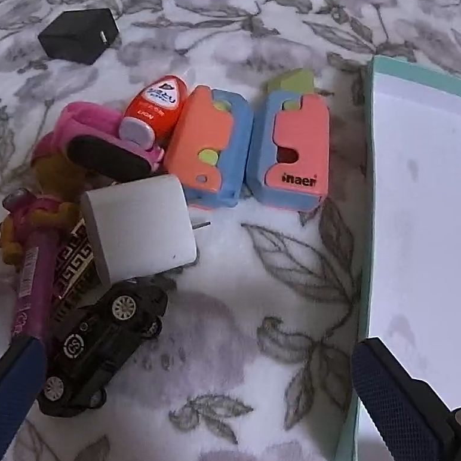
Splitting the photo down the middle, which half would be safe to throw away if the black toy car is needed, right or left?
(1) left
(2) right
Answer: (2) right
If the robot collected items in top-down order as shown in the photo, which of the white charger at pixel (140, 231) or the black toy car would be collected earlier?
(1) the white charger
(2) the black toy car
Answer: (1) the white charger
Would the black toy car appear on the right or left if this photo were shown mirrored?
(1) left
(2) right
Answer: (2) right
